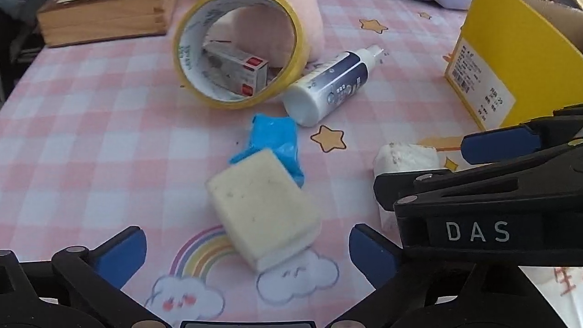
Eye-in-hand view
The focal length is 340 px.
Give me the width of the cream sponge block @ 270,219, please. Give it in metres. 0.043 metres
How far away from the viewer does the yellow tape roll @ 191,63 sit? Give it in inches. 9.5 inches
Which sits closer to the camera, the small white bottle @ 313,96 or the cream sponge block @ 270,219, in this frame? the cream sponge block
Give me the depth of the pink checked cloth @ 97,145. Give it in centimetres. 23.0 centimetres
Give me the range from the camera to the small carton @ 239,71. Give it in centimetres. 25.0 centimetres
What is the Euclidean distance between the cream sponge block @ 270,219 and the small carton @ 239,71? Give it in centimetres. 12.8 centimetres
